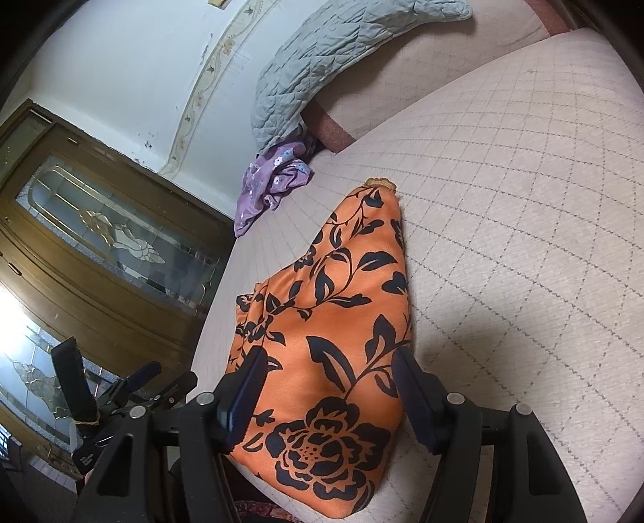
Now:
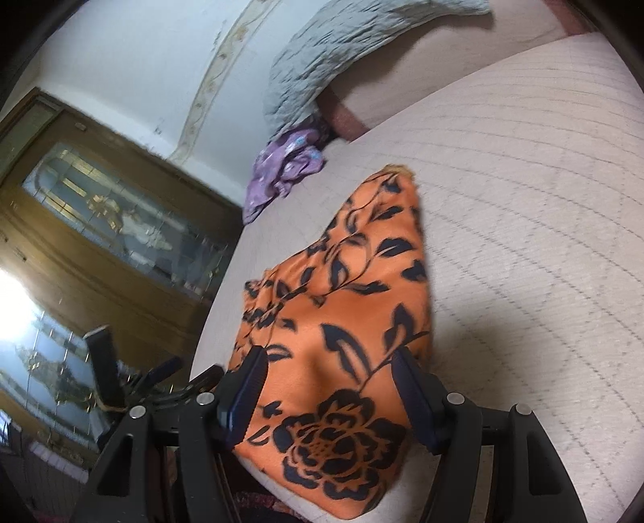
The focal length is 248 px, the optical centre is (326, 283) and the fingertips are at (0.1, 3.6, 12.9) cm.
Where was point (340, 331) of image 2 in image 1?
[325, 343]
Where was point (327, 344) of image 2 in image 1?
[313, 355]
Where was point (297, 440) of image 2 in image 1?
[288, 445]
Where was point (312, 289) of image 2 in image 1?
[300, 303]
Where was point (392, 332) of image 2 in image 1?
[373, 342]
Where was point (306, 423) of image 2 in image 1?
[296, 429]
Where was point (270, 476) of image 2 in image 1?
[264, 479]
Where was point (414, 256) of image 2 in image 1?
[395, 268]
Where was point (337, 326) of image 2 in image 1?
[323, 338]
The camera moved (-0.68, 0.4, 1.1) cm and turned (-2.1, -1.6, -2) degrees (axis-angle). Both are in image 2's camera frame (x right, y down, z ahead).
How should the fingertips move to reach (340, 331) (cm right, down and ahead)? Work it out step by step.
Same point in image 1: (325, 343)
Lens distortion: small
Corrected for the turn = (325, 343) rotated by (2.1, 1.6, 2) degrees = (330, 334)
Disparity in x = 330 − 340 = -10 px
Pixels from centre = 330 − 326 = 4 px
Depth = (focal length × move right − pixels from centre × move ahead) ÷ disparity = (248 × (-0.68) − 4 × 1.1) ÷ (-10) = (-168.64 − 4.4) ÷ (-10) = -173.04 ÷ (-10) = 17.3 cm
Right of the camera = (x − centre x) × depth ÷ focal length = (340 − 326) × 17.3 ÷ 248 = 1.0 cm
Down from the camera = (y − centre y) × depth ÷ focal length = (331 − 283) × 17.3 ÷ 248 = 3.3 cm
From the fingertips = (right, down, depth) − fingertips = (1.0, 3.3, 17.3) − (0.1, 3.6, 12.9) = (0.9, -0.3, 4.4) cm
Is that point where the fingertips would close? no
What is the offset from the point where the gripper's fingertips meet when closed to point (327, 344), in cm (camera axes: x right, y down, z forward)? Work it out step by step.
Same point in image 1: (313, 355)
Lens distortion: small
Corrected for the turn = (313, 355) rotated by (2.1, 1.6, 2) degrees = (318, 345)
Disparity in x = 318 − 327 = -9 px, too small to triangulate
Depth by eye ≈ 16.3 cm
Right of the camera = (x − centre x) × depth ÷ focal length = (327 − 326) × 16.3 ÷ 248 = 0.1 cm
Down from the camera = (y − centre y) × depth ÷ focal length = (344 − 283) × 16.3 ÷ 248 = 4.0 cm
From the fingertips = (right, down, depth) − fingertips = (0.1, 4.0, 16.3) − (0.1, 3.6, 12.9) = (0.0, 0.4, 3.4) cm
Is that point where the fingertips would close? no
